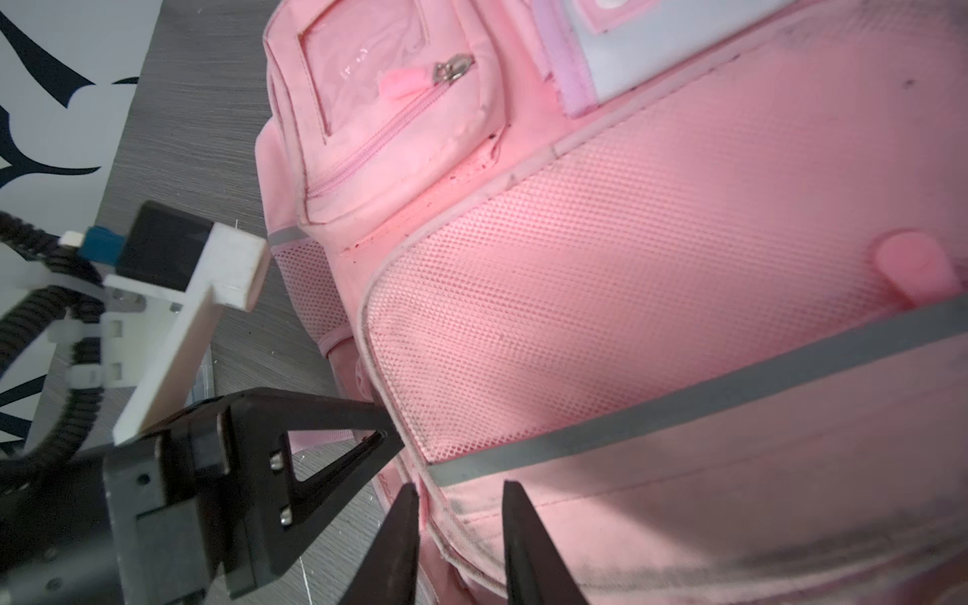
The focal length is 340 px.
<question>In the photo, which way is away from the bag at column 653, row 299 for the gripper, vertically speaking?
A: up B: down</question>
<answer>B</answer>
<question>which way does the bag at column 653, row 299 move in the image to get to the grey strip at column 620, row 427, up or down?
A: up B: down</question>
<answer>B</answer>
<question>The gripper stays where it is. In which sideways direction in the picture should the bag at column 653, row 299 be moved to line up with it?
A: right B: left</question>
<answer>B</answer>
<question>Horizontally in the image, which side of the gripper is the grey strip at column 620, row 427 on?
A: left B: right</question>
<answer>B</answer>
